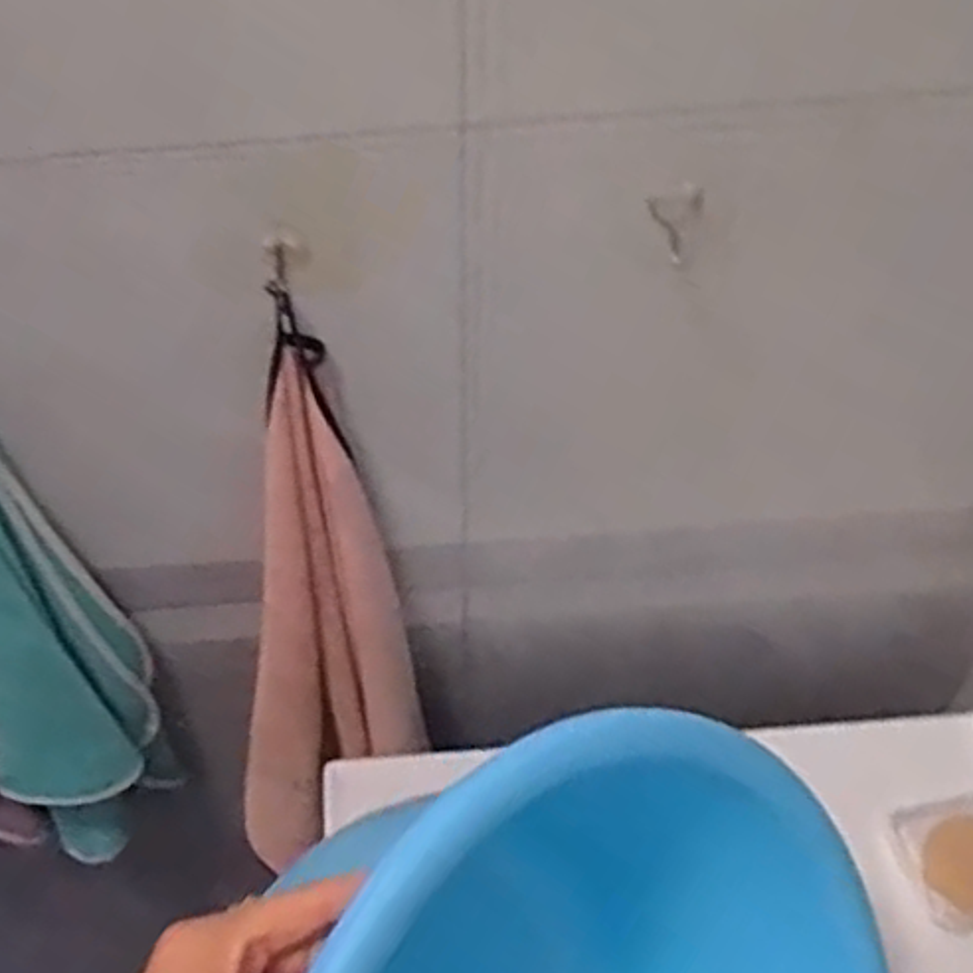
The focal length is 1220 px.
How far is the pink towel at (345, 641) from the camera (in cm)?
80.0
